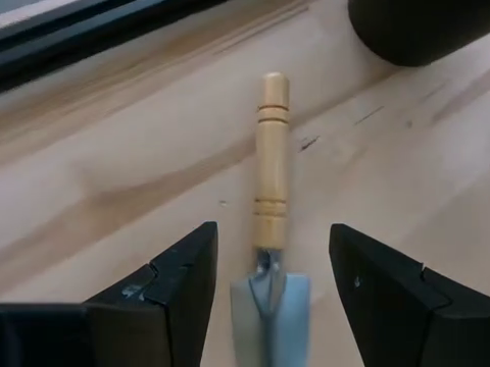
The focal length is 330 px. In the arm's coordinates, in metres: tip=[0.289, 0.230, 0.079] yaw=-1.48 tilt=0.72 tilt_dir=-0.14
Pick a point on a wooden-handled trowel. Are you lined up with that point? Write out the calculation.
Wooden-handled trowel: pixel (271, 173)
Spot straight below the gripper: (233, 269)
Error right in the picture ≈ 0.018 m
Error up in the picture ≈ 0.053 m
Picture right, in the arm's axes = (cos(yaw), sin(yaw)) = (cos(-1.48), sin(-1.48)) = (0.091, -0.996)
Picture up, in the arm's axes = (-sin(yaw), cos(yaw)) = (0.996, 0.091)
Move = error right × picture right + error up × picture up = 0.018 × (0.091, -0.996) + 0.053 × (0.996, 0.091) = (0.054, -0.013) m
New position = tip + move = (0.289, 0.230) + (0.054, -0.013) = (0.343, 0.217) m
Distance to move = √(0.054² + (-0.013)²) = 0.056 m
Lined up (within 0.02 m)? 0.056 ≥ 0.02, so no
